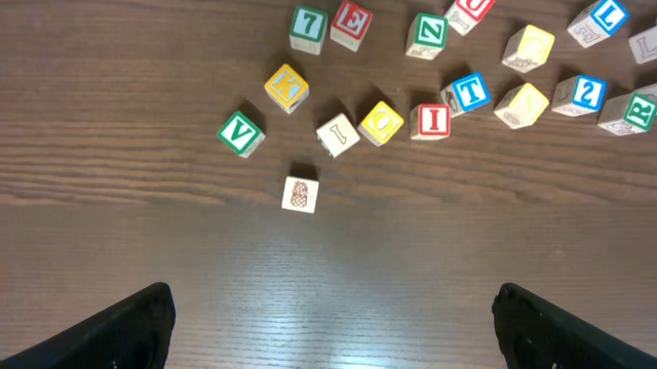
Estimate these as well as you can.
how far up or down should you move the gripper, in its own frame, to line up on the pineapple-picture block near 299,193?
2.7 in down
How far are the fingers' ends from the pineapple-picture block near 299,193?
~8.4 in
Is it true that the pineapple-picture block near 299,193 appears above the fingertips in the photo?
yes
